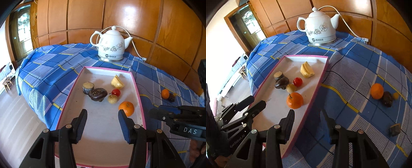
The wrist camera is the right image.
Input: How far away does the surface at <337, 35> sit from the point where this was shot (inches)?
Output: 14.4 in
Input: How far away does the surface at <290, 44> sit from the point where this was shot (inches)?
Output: 16.0 in
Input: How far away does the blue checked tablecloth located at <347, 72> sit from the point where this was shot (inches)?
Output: 8.5 in
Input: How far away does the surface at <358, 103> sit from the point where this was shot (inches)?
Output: 6.5 in
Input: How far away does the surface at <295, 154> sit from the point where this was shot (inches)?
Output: 5.3 in
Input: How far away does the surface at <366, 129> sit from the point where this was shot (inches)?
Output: 5.0 in
